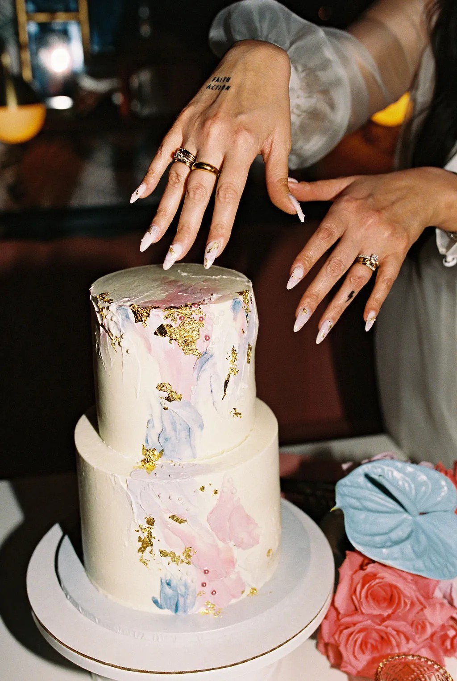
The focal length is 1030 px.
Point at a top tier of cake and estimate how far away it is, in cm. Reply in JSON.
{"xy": [174, 361], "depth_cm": 83.4}
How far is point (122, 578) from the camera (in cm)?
88.3
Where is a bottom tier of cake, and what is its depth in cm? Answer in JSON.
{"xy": [181, 522], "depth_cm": 85.3}
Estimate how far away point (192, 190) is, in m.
0.868
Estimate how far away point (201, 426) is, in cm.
85.9
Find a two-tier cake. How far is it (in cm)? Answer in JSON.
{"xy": [176, 444], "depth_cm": 85.9}
